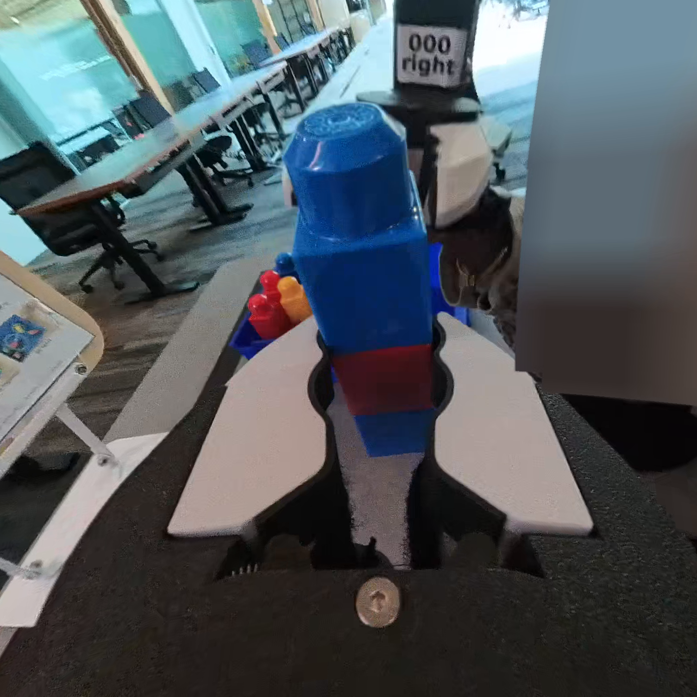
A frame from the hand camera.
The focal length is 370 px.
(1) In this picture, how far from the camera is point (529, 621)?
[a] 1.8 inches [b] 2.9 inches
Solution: a
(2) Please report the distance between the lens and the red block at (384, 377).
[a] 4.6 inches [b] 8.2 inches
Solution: a
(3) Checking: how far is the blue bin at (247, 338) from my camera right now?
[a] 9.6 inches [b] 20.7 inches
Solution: b
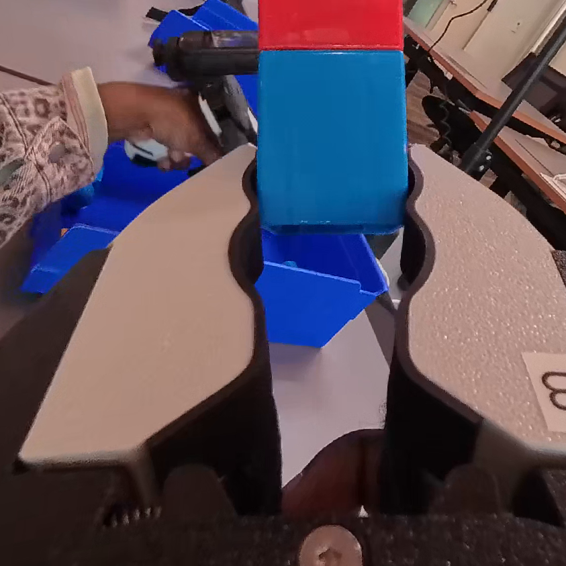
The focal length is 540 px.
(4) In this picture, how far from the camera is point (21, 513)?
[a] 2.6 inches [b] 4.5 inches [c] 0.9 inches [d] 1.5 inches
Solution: a
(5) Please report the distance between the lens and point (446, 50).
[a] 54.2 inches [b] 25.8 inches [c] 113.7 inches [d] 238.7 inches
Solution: c
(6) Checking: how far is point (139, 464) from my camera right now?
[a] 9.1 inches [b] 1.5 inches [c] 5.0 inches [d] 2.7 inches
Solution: d
